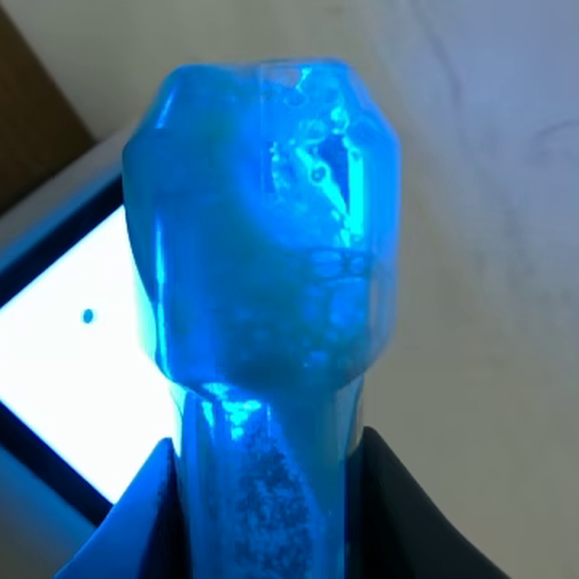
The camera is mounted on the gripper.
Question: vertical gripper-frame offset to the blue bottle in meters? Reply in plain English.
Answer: About 0.057 m up.

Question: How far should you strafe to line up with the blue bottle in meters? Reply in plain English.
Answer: Close to 0.001 m right.

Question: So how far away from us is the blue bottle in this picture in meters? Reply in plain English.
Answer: Approximately 0.071 m.

